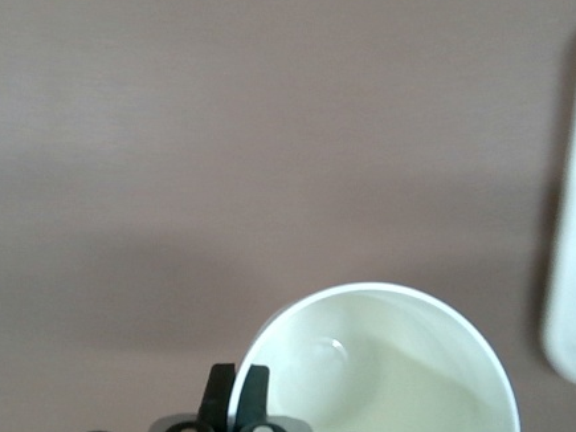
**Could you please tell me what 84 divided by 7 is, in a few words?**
It is 12.

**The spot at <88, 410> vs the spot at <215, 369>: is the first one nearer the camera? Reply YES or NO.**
NO

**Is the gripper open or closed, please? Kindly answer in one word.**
Closed

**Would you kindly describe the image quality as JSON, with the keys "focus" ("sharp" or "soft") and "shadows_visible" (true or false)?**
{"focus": "soft", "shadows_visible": true}

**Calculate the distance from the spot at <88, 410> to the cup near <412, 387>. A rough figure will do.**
236 millimetres

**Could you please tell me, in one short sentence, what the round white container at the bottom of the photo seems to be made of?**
It seems to be made of smooth plastic or glazed ceramic.

